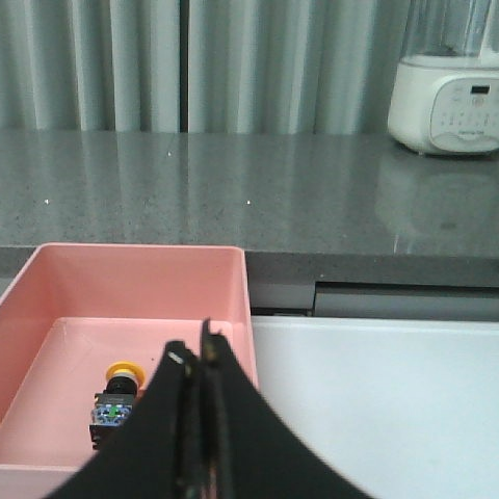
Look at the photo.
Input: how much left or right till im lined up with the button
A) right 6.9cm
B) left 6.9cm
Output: B
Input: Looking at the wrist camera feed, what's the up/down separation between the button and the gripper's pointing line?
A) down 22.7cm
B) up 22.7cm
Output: A
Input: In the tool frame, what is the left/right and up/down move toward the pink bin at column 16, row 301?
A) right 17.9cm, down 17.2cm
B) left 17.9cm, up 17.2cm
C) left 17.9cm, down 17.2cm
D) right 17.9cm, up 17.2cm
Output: C
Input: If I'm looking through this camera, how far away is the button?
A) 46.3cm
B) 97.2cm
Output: A
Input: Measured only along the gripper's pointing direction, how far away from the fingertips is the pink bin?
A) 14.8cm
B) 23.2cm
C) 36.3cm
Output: C
